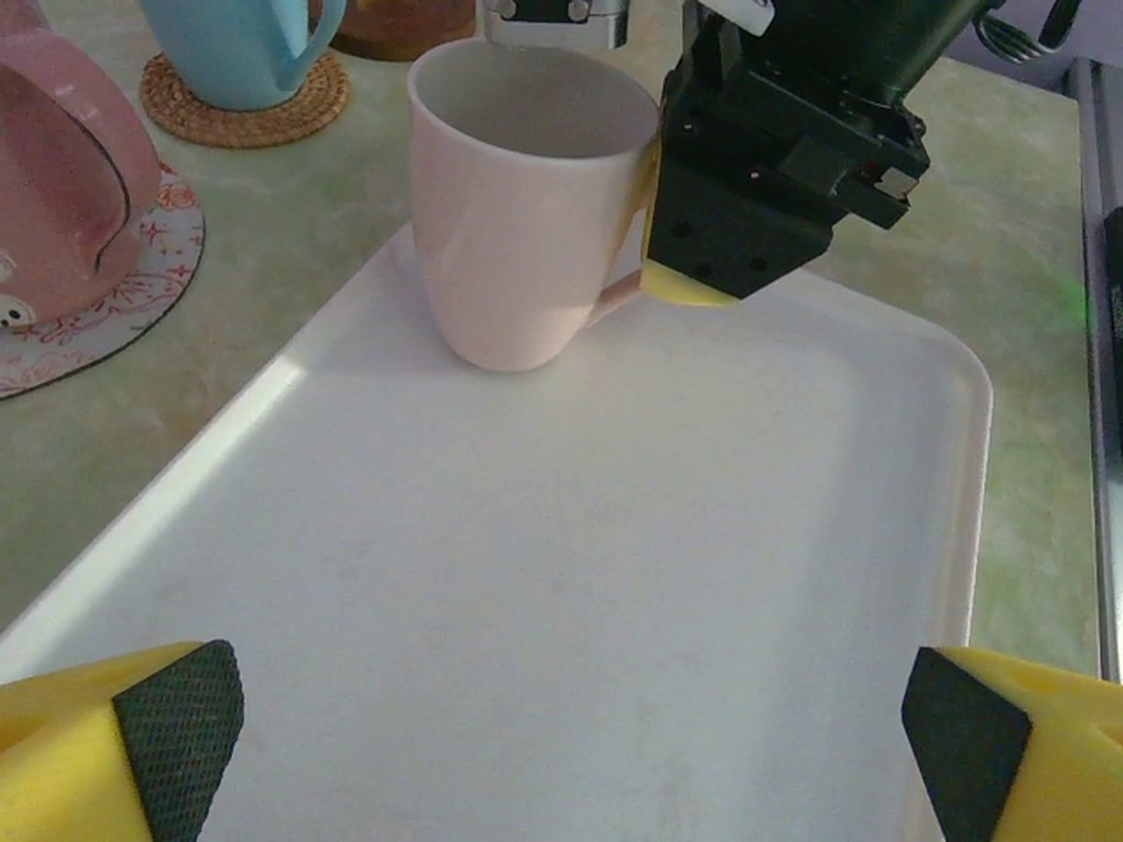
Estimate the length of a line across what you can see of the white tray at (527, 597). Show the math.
Real size ≈ 31.2 cm
Edge pixels: (99, 536), (979, 536)
Apparent size = 979 − 99 = 880 px
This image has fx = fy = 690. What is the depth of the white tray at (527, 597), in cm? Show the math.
Depth = focal length × real size ÷ apparent size = 690 × 31.2 ÷ 880 = 24.5 cm
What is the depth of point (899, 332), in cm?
32.5
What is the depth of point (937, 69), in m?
0.503
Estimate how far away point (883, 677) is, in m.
0.234
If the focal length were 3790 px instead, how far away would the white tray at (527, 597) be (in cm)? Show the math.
Depth = focal length × real size ÷ apparent size = 3790 × 31.2 ÷ 880 = 134.4 cm
